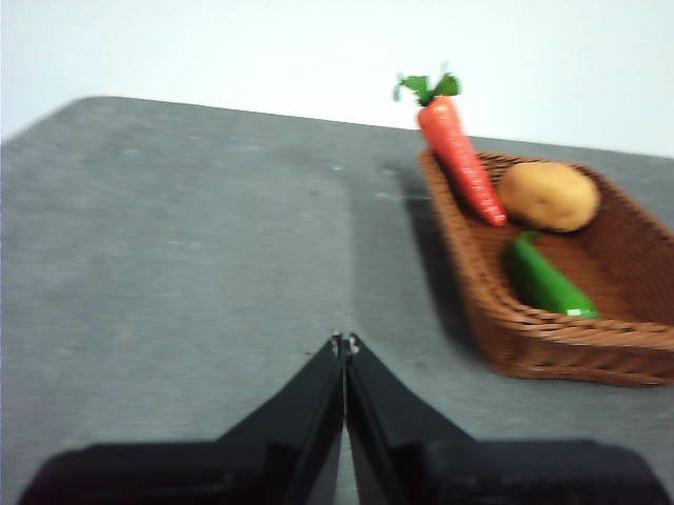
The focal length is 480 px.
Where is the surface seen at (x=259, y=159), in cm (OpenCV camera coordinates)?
(-10.1, -11.1, 56.3)

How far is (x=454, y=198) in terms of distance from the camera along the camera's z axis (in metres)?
0.484

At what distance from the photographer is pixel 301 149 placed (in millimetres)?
612

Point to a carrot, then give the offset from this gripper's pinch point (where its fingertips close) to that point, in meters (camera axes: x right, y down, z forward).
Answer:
(461, 157), offset (0.112, -0.119, 0.325)

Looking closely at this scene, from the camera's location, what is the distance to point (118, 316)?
1.005ft

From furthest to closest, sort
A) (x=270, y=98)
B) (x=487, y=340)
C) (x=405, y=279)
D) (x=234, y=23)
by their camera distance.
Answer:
(x=270, y=98)
(x=234, y=23)
(x=405, y=279)
(x=487, y=340)

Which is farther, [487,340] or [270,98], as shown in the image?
[270,98]

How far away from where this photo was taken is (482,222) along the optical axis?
472 millimetres

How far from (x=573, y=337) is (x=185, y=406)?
0.209 meters

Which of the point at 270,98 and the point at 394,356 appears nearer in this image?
the point at 394,356

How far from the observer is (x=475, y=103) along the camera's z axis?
742 millimetres

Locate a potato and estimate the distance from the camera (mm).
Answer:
[549, 196], 441 mm

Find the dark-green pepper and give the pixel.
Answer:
(547,282)

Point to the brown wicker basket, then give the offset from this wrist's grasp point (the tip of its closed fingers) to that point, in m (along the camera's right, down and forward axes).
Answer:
(591, 347), offset (0.132, 0.024, 0.125)

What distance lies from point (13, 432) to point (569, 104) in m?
0.798

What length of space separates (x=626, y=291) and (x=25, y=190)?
20.41 inches

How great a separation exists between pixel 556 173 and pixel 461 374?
0.798ft

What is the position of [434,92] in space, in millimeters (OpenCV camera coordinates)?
(87, -157, 465)

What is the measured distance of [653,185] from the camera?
0.674 metres

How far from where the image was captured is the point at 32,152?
1.625 ft

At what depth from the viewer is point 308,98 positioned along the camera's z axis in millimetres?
717
